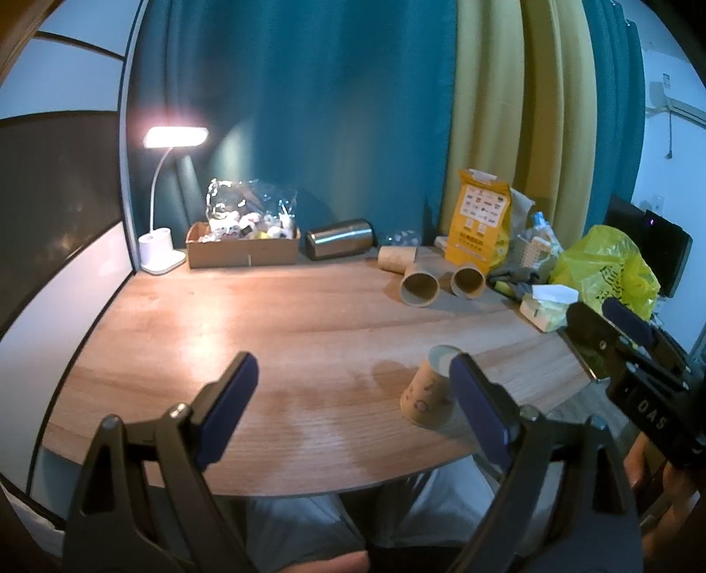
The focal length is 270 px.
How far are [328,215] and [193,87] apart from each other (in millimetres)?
488

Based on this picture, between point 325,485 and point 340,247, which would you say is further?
point 340,247

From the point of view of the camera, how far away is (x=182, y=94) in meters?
0.394

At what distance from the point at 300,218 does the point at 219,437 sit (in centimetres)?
65.1

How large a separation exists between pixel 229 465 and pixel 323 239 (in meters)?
0.502

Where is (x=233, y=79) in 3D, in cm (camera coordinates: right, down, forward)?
(-25.8, -45.6, 42.5)

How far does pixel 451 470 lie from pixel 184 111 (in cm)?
88.6

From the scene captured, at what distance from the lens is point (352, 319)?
1.489ft

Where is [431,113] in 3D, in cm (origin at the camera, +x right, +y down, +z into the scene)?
(21.8, -46.5, 59.9)

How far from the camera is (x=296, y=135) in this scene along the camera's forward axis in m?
0.554

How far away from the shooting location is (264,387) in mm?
307

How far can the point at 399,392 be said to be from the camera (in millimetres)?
327

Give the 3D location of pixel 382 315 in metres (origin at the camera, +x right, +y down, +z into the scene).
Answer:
(0.056, 0.052, 0.475)

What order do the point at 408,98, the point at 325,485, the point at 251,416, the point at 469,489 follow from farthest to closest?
the point at 408,98, the point at 469,489, the point at 251,416, the point at 325,485

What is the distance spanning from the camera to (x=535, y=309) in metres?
0.461

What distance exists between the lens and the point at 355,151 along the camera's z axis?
2.022 ft

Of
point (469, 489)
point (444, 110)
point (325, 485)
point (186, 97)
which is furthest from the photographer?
point (444, 110)

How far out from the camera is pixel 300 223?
68.1 centimetres

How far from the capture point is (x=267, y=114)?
50.3 centimetres

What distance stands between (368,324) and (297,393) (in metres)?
0.182

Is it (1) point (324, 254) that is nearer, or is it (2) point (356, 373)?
(2) point (356, 373)

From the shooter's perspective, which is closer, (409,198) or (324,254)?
(324,254)

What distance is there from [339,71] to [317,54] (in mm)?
69
